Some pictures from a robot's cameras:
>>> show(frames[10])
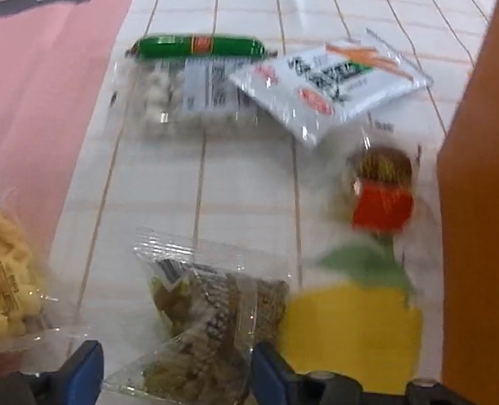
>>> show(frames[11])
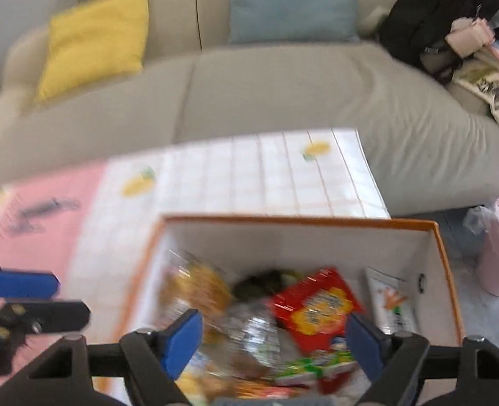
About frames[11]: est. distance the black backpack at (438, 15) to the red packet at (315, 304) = 88.9 centimeters
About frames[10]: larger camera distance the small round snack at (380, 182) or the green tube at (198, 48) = the green tube
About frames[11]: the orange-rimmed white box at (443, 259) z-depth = 26.7 centimeters
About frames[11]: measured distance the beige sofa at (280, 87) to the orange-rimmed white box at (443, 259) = 60.7 centimeters
